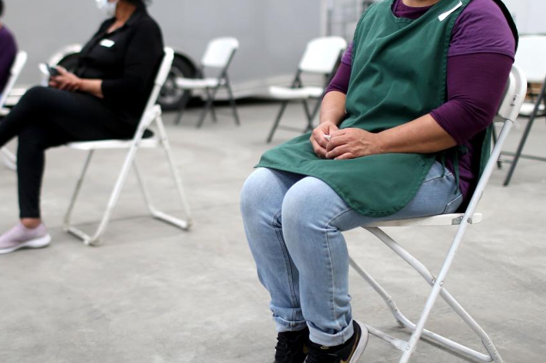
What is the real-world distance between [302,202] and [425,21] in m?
0.54

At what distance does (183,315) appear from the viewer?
7.42 feet

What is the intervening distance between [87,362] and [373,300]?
3.08 ft

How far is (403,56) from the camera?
1703 mm

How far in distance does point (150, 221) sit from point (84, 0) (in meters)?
4.22

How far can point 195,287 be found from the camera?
8.27 feet

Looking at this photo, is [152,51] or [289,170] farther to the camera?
[152,51]

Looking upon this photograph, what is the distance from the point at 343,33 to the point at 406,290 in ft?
40.5

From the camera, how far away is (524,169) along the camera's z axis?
467cm

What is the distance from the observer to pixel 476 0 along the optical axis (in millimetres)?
1669

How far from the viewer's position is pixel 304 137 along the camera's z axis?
189cm

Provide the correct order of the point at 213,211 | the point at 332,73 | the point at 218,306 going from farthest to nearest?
the point at 332,73 → the point at 213,211 → the point at 218,306

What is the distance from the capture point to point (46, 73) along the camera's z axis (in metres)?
3.25

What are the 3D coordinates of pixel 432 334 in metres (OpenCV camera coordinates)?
(0.42, 0.40, 1.96)

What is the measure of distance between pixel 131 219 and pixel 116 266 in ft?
2.37

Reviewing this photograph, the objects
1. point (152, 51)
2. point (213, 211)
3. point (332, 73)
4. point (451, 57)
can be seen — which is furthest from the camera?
point (332, 73)

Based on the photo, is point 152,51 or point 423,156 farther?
point 152,51

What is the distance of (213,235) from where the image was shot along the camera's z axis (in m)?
3.17

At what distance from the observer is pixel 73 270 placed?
2.72 meters

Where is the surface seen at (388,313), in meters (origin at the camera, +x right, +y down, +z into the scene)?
(0.36, 0.41, 2.27)

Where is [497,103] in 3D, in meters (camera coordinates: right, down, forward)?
(0.51, -0.18, 1.66)

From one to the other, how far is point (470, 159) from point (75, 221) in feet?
7.22

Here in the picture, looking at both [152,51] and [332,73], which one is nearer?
[152,51]
